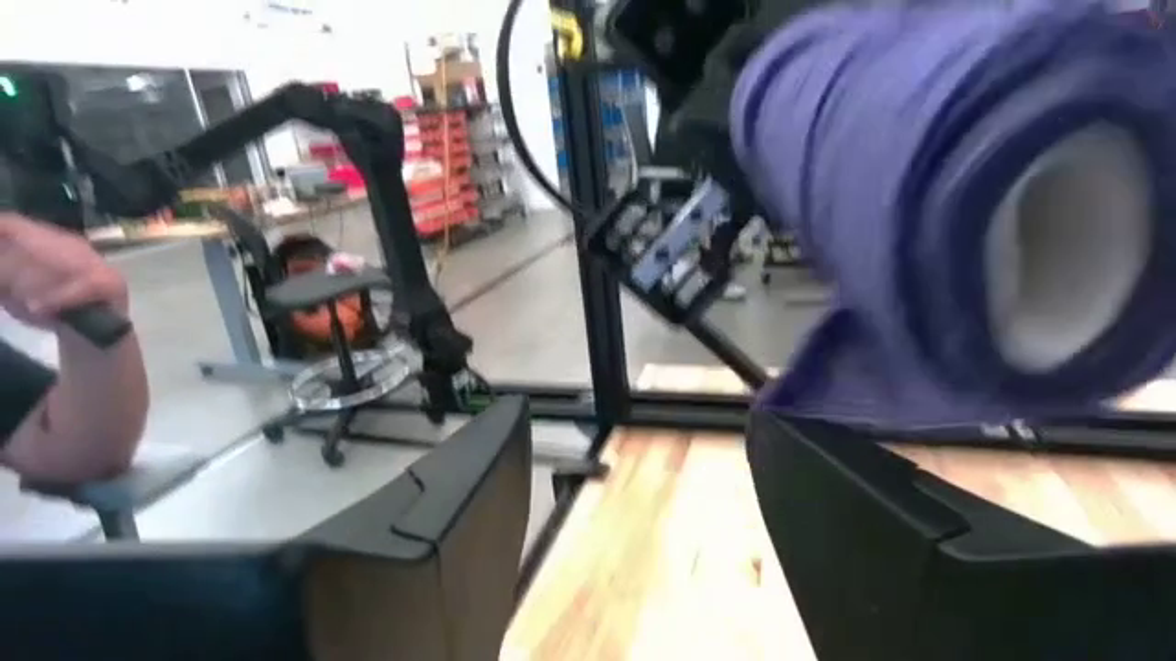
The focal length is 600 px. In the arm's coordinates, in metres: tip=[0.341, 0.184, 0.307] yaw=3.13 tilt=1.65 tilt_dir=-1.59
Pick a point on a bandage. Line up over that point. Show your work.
Bandage: at (919, 219)
Spot straight below the gripper: below the image
Offset right in the image: about 0.030 m
Offset up in the image: about -0.035 m (measured parallel to the ground, though from here the point appears above the landing spot)
Image right, in the arm's axes = (cos(yaw), sin(yaw)) = (cos(3.13), sin(3.13)) = (-1.000, 0.012)
Image up, in the arm's axes = (-sin(yaw), cos(yaw)) = (-0.012, -1.000)
Move = offset right * image right + offset up * image up = 0.030 * (-1.000, 0.012) + (-0.035) * (-0.012, -1.000) = (-0.030, 0.035) m
Goal = tip + move = (0.341, 0.184) + (-0.030, 0.035) = (0.311, 0.219) m
Length of the move = sqrt((-0.030)^2 + 0.035^2) = 0.046 m
Lined up to begin with (within 0.02 m)? 0.046 >= 0.02, so no
